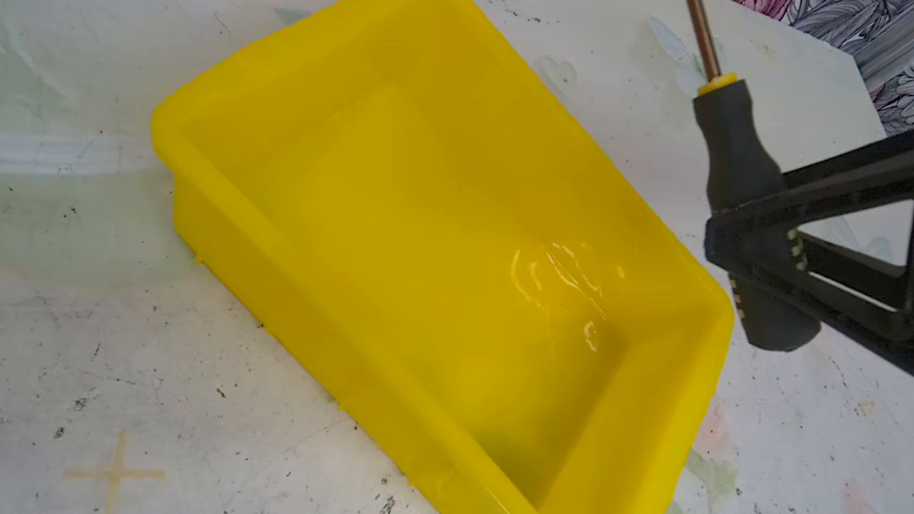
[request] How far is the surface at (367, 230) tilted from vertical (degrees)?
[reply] 89
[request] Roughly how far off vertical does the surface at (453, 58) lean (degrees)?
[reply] 3
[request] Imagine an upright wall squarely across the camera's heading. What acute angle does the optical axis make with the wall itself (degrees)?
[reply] 37
